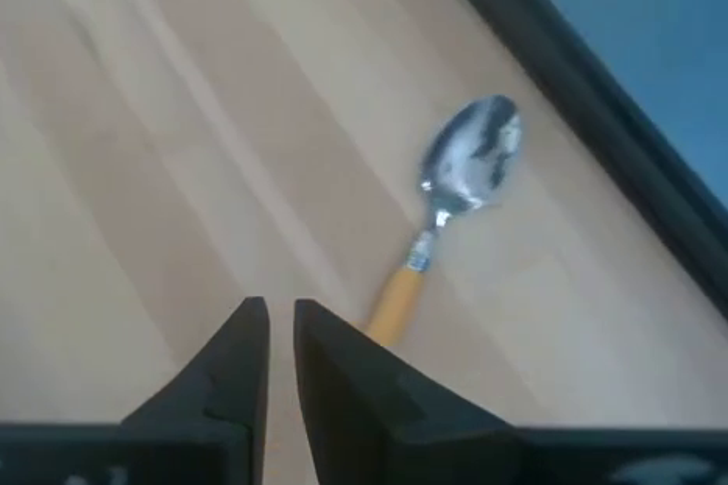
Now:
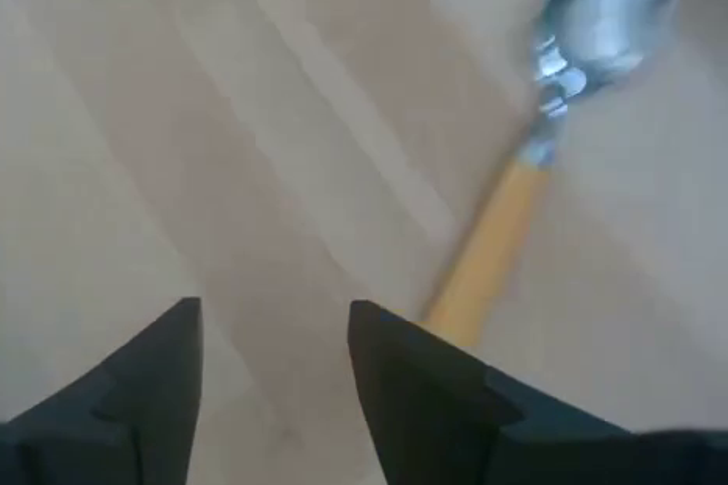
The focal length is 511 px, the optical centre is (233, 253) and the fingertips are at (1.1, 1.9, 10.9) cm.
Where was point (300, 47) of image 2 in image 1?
[249, 173]
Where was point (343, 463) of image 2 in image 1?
[279, 483]
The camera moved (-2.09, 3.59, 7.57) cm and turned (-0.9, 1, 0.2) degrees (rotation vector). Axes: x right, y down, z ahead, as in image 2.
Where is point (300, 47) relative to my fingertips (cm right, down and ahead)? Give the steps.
Match in image 1: (249, 173)
Lens distortion: small
Corrected for the turn = (249, 173) rotated by (0.9, -1, -0.2) degrees = (240, 165)
Disparity in y = 165 - 47 = 118 px
Pixels from centre = 165 - 253 = -88 px
Depth = (focal length * move down - pixels from centre * move ahead) / disparity = (511 * 3.59 - (-88) * 7.57) / 118 = (1834.49 - (-666.16)) / 118 = 2500.65 / 118 = 21.2 cm
Right of the camera = (x - centre x) * depth / focal length = (300 - 233) * 21.2 / 511 = 2.8 cm
Down from the camera = (y - centre y) * depth / focal length = (47 - 253) * 21.2 / 511 = -8.5 cm
Offset = (right, down, depth) - fingertips = (2.8, -8.5, 21.2) - (1.1, 1.9, 10.9) = (1.7, -10.4, 10.3) cm
Between the fingers? no
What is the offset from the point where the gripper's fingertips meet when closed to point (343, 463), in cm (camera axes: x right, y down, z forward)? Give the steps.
Match in image 1: (279, 483)
Lens distortion: small
Corrected for the turn = (279, 483) rotated by (0.9, -1, -0.2) degrees = (271, 473)
Disparity in x = 271 - 343 = -72 px
Pixels from centre = 271 - 233 = 38 px
Depth = (focal length * move right - pixels from centre * move ahead) / disparity = (511 * (-2.09) - 38 * 7.57) / (-72) = (-1067.99 - 287.66) / (-72) = -1355.65 / (-72) = 18.8 cm
Right of the camera = (x - centre x) * depth / focal length = (343 - 233) * 18.8 / 511 = 4.0 cm
Down from the camera = (y - centre y) * depth / focal length = (463 - 253) * 18.8 / 511 = 7.7 cm
Offset = (right, down, depth) - fingertips = (4.0, 7.7, 18.8) - (1.1, 1.9, 10.9) = (2.9, 5.8, 7.9) cm
Between the fingers? no
